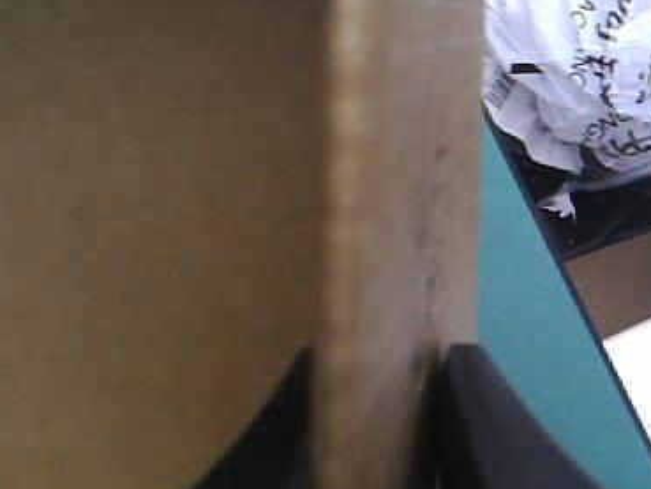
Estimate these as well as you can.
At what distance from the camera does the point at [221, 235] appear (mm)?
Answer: 172
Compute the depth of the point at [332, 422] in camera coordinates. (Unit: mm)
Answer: 83
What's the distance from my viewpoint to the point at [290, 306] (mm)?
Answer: 171
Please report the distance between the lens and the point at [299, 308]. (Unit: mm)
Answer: 170
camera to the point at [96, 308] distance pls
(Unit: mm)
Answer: 183
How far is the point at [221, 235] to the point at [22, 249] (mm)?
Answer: 44
